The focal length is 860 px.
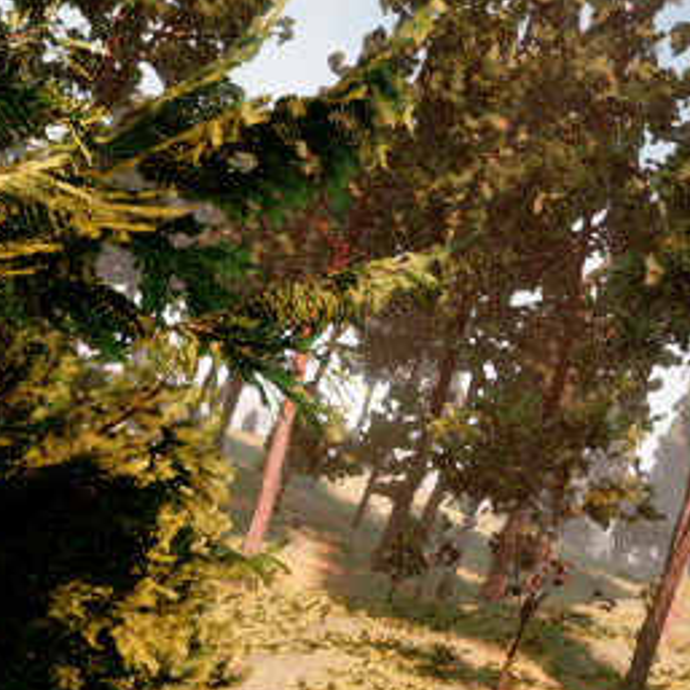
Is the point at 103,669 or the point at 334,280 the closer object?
the point at 334,280

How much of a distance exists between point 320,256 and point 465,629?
20235 mm

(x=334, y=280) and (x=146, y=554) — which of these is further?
(x=146, y=554)

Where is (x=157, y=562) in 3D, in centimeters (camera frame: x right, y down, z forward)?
(-119, 140, 532)

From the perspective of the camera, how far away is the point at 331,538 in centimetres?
4914

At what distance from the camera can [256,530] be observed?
34492 millimetres

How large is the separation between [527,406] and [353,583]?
40.9 ft

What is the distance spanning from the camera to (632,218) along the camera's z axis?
44552mm

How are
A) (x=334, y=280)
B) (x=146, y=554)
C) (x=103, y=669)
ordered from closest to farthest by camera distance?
(x=334, y=280)
(x=103, y=669)
(x=146, y=554)

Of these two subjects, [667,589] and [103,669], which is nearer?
[103,669]

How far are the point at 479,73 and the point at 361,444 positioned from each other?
3021 centimetres

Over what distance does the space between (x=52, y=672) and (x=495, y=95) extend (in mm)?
35662

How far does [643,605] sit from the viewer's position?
43.2m

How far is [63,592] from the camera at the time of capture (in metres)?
3.93

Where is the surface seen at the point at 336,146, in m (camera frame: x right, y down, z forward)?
(-0.03, -0.70, 3.40)

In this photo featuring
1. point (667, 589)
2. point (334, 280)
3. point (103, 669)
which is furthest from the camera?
point (667, 589)

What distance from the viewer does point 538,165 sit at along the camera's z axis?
4479 centimetres

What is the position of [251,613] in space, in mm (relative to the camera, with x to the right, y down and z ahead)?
(-3544, 10202, 31096)

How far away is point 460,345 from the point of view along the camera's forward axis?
46644 millimetres

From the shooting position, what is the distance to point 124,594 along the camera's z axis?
4729 millimetres

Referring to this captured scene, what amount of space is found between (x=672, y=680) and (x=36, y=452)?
3104cm

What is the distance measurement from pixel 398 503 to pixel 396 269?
47.1 meters

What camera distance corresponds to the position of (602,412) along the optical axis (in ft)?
128
